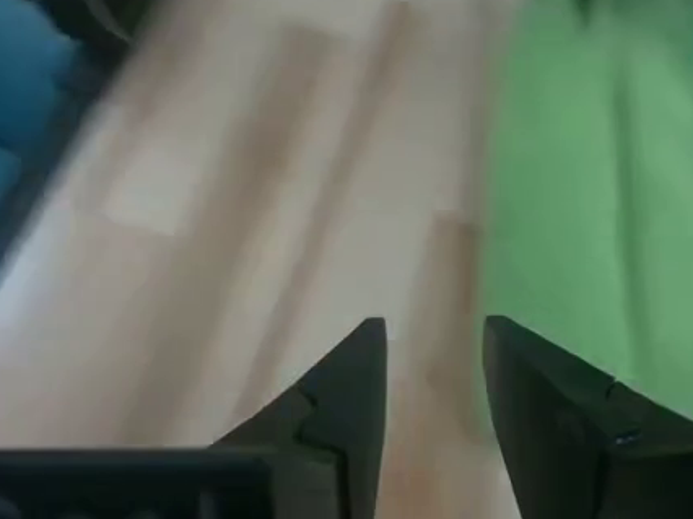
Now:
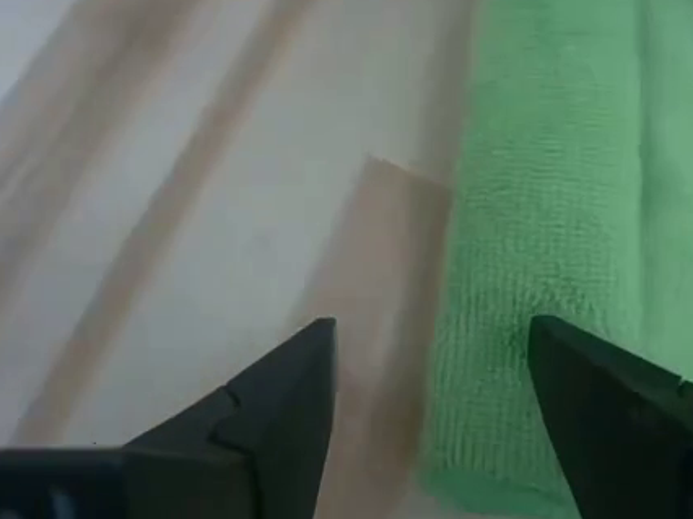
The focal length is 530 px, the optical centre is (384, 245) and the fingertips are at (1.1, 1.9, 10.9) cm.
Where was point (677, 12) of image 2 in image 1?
[651, 63]
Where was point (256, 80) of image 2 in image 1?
[347, 173]
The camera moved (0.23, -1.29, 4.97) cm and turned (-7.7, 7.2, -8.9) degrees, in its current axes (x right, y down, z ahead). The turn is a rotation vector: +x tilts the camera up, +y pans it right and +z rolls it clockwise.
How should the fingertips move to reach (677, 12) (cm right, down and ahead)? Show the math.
In image 1: (651, 63)
Lens distortion: small
Corrected for the turn = (651, 63) rotated by (7.7, -7.2, 8.9) degrees = (613, 32)
Parallax in x = 613 - 677 = -64 px
Pixels from centre = 613 - 384 = 229 px
Depth = (focal length * move right - pixels from centre * move ahead) / parallax = (530 * 0.23 - 229 * 4.97) / (-64) = (121.9 - 1138.13) / (-64) = -1016.23 / (-64) = 15.9 cm
Right of the camera ≈ 8.9 cm
Down from the camera ≈ -7.1 cm
Offset = (right, down, depth) - fingertips = (8.9, -7.1, 15.9) - (1.1, 1.9, 10.9) = (7.8, -9.0, 5.0) cm
Is that point where the fingertips would close? no
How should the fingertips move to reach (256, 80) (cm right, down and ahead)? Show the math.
In image 1: (347, 173)
Lens distortion: small
Corrected for the turn = (347, 173) rotated by (7.7, -7.2, 8.9) degrees = (295, 87)
Parallax in x = 295 - 256 = 39 px
Pixels from centre = 295 - 384 = -89 px
Depth = (focal length * move right - pixels from centre * move ahead) / parallax = (530 * 0.23 - (-89) * 4.97) / 39 = (121.9 - (-442.33)) / 39 = 564.23 / 39 = 14.5 cm
Right of the camera = (x - centre x) * depth / focal length = (256 - 384) * 14.5 / 530 = -3.5 cm
Down from the camera = (y - centre y) * depth / focal length = (80 - 245) * 14.5 / 530 = -4.5 cm
Offset = (right, down, depth) - fingertips = (-3.5, -4.5, 14.5) - (1.1, 1.9, 10.9) = (-4.6, -6.4, 3.6) cm
Is that point where the fingertips would close? no
